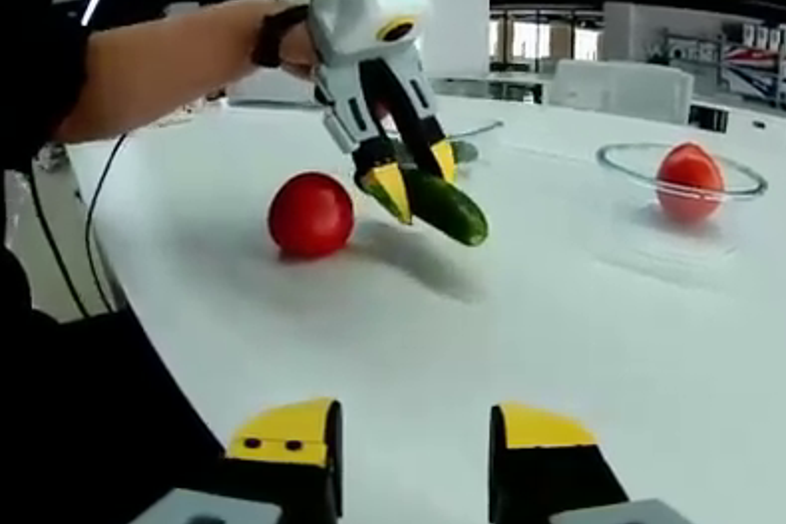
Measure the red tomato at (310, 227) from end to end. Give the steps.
Real span ≈ 6.5 cm
Edge pixels: (310, 174), (310, 258)
Apparent span = 258 - 174 = 84 px
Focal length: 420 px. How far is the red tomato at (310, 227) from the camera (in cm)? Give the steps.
Distance from the camera = focal length * real span / apparent span = 420 * 6.5 / 84 = 32.5 cm
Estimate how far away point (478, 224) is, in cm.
28.7
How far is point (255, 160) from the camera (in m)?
0.651
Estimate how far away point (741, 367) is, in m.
0.205
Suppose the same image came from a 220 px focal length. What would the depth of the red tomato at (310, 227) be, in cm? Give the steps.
Distance from the camera = focal length * real span / apparent span = 220 * 6.5 / 84 = 17.0 cm
